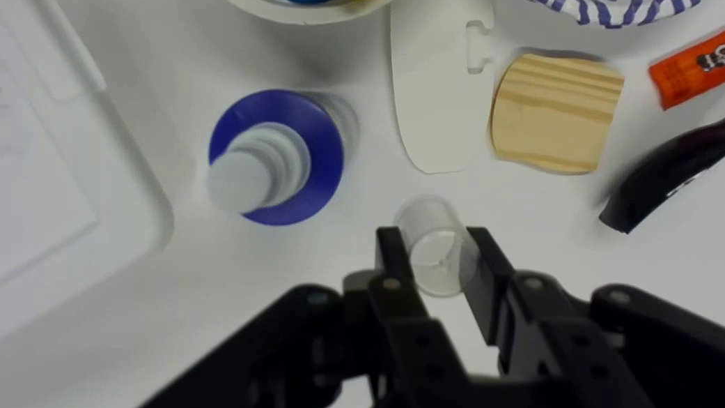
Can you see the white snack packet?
no
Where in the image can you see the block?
(554, 114)
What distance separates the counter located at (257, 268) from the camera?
13.7 inches
